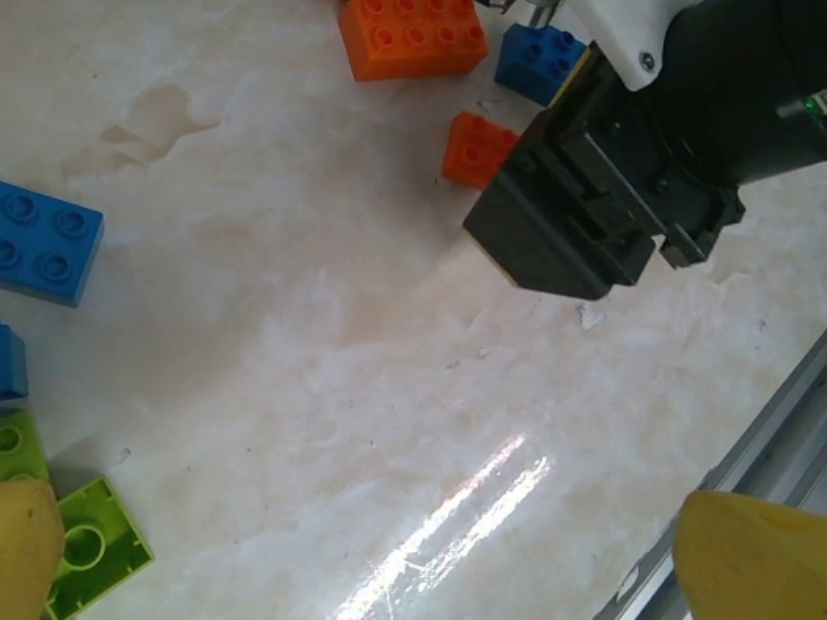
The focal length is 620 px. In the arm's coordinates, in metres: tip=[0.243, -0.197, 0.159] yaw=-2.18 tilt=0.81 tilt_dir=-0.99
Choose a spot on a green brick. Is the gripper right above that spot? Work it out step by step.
Green brick: at (107, 549)
Spot straight below the gripper: (218, 488)
Gap right in the image: about -0.035 m
Gap up in the image: about -0.018 m
Image right, in the arm's axes = (cos(yaw), sin(yaw)) = (cos(-2.18), sin(-2.18)) = (-0.572, -0.820)
Image up, in the arm's axes = (-sin(yaw), cos(yaw)) = (0.820, -0.572)
Move = gap right * image right + gap up * image up = -0.035 * (-0.572, -0.820) + (-0.018) * (0.820, -0.572) = (0.005, 0.039) m
New position = tip + move = (0.243, -0.197) + (0.005, 0.039) = (0.248, -0.158) m
Length of the move = sqrt(0.005^2 + 0.039^2) = 0.039 m
Lined up (within 0.02 m)? 0.039 >= 0.02, so no
